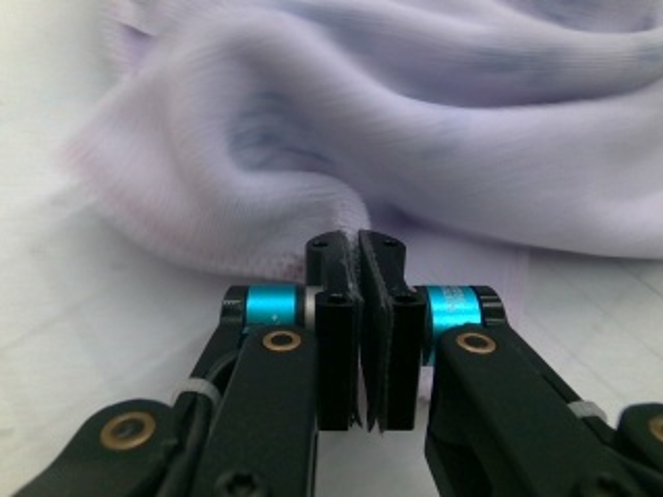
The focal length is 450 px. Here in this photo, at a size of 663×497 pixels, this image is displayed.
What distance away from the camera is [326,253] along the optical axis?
92mm

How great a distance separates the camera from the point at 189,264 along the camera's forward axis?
111 millimetres

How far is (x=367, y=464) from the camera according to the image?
0.348ft

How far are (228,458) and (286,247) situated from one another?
0.07 m

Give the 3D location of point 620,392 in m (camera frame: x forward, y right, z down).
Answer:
(0.125, 0.078, 0.039)

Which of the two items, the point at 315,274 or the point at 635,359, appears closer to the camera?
the point at 315,274

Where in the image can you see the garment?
(407, 156)

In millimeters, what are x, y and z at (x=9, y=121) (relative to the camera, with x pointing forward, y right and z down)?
(149, -112, -44)

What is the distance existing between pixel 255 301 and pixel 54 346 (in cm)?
6.4

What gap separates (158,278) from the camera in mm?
122

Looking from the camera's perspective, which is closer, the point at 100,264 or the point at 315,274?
the point at 315,274

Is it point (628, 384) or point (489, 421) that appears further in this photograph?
point (628, 384)

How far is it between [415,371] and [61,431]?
0.08m

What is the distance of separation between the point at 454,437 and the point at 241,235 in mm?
64

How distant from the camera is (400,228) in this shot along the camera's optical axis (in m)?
0.13

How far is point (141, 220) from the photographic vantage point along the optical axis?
0.11 metres

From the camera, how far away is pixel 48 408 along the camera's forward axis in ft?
0.34

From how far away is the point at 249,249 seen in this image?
110 mm
